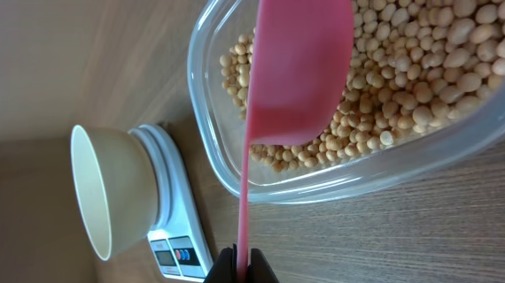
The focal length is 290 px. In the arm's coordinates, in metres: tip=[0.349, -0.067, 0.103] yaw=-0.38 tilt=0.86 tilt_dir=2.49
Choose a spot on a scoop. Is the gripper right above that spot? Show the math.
Scoop: at (303, 42)
Spot straight below the gripper: (389, 187)
Offset right in the picture ≈ -0.006 m
Offset up in the picture ≈ 0.073 m
Picture right, in the arm's axes = (cos(yaw), sin(yaw)) = (cos(-0.38), sin(-0.38)) = (0.929, -0.371)
Picture up, in the arm's axes = (-sin(yaw), cos(yaw)) = (0.371, 0.929)
Move = offset right × picture right + offset up × picture up = -0.006 × (0.929, -0.371) + 0.073 × (0.371, 0.929) = (0.022, 0.070) m
Goal = tip + move = (0.349, -0.067) + (0.022, 0.070) = (0.371, 0.003) m
Distance to move = √(0.022² + 0.070²) = 0.073 m
Lined up (within 0.02 m)? 0.073 ≥ 0.02, so no
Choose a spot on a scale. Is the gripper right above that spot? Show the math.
Scale: at (175, 236)
Spot straight below the gripper: (389, 187)
Offset right in the picture ≈ -0.244 m
Offset up in the picture ≈ -0.125 m
Picture right, in the arm's axes = (cos(yaw), sin(yaw)) = (cos(-0.38), sin(-0.38)) = (0.929, -0.371)
Picture up, in the arm's axes = (-sin(yaw), cos(yaw)) = (0.371, 0.929)
Move = offset right × picture right + offset up × picture up = -0.244 × (0.929, -0.371) + (-0.125) × (0.371, 0.929) = (-0.273, -0.026) m
Goal = tip + move = (0.349, -0.067) + (-0.273, -0.026) = (0.076, -0.093) m
Distance to move = √((-0.273)² + (-0.026)²) = 0.274 m
Lined up (within 0.02 m)? 0.274 ≥ 0.02, so no
